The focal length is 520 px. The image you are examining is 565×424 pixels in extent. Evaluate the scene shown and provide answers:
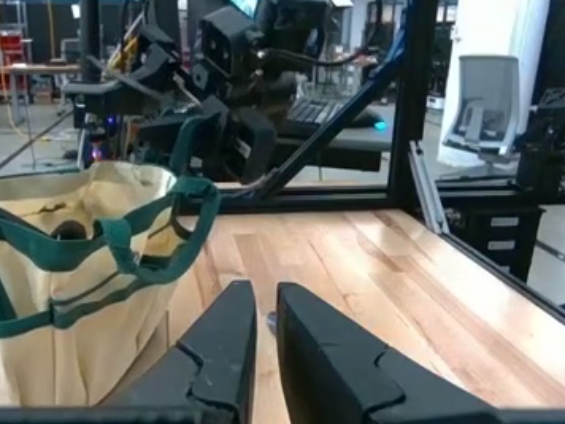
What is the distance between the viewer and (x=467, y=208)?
0.871 metres

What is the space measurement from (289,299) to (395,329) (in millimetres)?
385

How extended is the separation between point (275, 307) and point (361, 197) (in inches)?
12.70

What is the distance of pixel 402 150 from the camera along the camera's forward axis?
0.752 m

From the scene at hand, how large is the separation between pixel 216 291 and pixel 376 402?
0.444 m

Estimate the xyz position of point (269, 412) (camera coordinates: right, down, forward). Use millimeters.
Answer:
(-10, 138, 356)

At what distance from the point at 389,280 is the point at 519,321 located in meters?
0.121

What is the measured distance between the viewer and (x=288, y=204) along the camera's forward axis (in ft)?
2.377

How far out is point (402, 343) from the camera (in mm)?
437

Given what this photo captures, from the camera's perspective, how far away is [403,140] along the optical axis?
750 millimetres

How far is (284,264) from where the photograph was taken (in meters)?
0.557

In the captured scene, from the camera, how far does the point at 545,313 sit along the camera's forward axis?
0.498 m

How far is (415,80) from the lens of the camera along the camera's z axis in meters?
0.724

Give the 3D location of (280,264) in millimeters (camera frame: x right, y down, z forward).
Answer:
(-4, 56, 557)

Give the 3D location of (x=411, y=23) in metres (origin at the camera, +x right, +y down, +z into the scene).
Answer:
(0.166, -0.247, 0.694)

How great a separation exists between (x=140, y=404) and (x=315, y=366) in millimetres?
31

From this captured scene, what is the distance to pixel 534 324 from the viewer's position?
1.571ft

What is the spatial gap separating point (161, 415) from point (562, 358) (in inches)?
18.72
